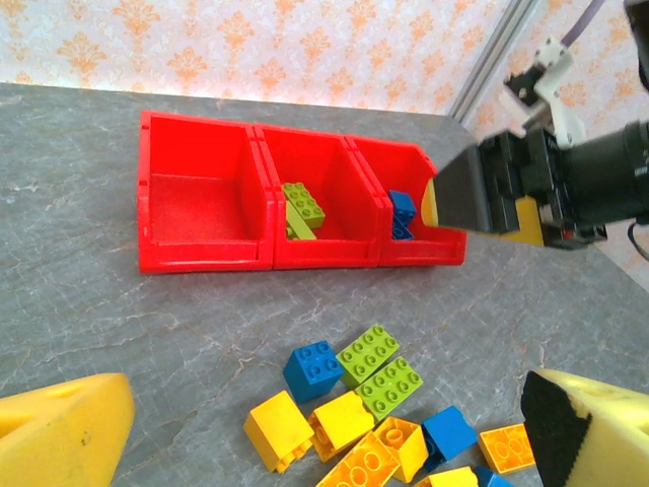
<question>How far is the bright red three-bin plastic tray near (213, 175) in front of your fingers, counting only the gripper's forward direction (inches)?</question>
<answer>Approx. 16 inches</answer>
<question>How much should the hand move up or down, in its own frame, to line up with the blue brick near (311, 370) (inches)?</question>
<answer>Down 6 inches</answer>
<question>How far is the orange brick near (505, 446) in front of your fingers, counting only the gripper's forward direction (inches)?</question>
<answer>Approx. 6 inches</answer>
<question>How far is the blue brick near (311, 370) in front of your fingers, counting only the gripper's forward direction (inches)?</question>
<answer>Approx. 7 inches</answer>
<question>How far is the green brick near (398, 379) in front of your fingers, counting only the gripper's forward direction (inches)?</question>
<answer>Approx. 8 inches</answer>
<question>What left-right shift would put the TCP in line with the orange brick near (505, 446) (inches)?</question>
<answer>Right 6 inches</answer>
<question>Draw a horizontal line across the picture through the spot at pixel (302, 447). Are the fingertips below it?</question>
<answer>No</answer>
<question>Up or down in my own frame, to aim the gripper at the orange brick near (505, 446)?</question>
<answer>Down</answer>
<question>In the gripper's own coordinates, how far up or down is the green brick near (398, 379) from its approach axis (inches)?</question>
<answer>Down 7 inches</answer>
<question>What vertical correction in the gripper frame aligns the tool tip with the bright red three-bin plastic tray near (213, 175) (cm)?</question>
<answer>Down 7 centimetres</answer>
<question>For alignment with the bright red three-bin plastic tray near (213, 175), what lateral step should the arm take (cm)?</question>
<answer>Left 14 centimetres</answer>
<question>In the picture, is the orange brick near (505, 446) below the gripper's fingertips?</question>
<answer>Yes</answer>
